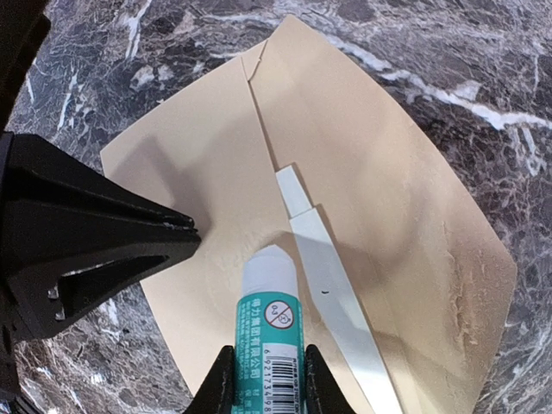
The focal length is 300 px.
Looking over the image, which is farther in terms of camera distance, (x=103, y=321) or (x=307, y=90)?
(x=103, y=321)

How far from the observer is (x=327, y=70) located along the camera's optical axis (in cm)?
11.0

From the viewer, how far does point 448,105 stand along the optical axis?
9.8 cm

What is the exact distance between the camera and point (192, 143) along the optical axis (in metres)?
0.128

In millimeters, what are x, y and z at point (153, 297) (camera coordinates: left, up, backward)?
(58, -46, -139)

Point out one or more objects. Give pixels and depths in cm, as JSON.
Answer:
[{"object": "kraft-brown envelope", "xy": [388, 172], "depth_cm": 10.4}, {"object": "teal-and-white glue stick", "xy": [269, 319], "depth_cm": 8.6}, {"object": "white strip", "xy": [332, 293], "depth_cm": 11.3}]

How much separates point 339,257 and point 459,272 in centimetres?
5.0

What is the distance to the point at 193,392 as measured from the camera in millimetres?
135

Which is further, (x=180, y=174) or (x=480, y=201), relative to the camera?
(x=180, y=174)

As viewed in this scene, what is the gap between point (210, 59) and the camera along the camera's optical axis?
0.126 meters

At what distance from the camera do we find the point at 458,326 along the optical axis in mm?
99

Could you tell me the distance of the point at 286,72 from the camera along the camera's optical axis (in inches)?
4.54

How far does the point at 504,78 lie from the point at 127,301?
0.216 meters

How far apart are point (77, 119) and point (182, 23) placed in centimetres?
8.9

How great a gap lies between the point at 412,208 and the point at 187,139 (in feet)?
0.328

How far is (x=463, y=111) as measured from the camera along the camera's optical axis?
0.097 metres

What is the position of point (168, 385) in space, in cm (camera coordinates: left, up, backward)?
(5.7, -10.3, -14.3)

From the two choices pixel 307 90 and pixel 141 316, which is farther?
pixel 141 316
